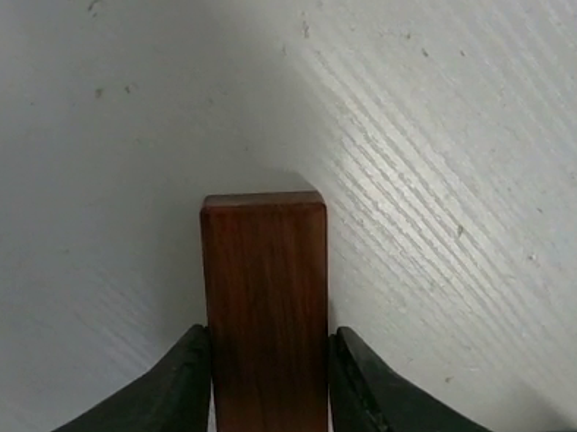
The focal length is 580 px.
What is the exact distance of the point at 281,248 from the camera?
0.131m

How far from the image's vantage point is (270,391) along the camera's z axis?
140 millimetres

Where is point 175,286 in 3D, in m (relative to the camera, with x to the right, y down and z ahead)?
(-0.029, 0.018, 0.146)

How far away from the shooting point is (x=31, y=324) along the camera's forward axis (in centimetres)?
14.5

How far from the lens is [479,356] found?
15.8 cm

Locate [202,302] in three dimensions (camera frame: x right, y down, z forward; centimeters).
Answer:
(-2.2, 2.2, 14.7)

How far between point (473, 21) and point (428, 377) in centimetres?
9.2

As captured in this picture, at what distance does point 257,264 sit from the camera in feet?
0.431

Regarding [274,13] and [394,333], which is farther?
[394,333]

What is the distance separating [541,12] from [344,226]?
6.7 cm

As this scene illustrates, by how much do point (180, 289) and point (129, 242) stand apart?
18 mm

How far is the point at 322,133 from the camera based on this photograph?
13.8 cm

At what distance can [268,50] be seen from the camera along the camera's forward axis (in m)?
0.132

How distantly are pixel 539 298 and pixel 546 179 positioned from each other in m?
0.033

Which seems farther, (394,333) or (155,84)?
(394,333)

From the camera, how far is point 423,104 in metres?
0.138

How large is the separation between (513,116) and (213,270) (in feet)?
0.265

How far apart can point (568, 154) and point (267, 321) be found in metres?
0.085

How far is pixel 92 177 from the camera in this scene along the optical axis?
0.448ft

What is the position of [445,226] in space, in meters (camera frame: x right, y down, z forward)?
(0.040, 0.003, 0.147)
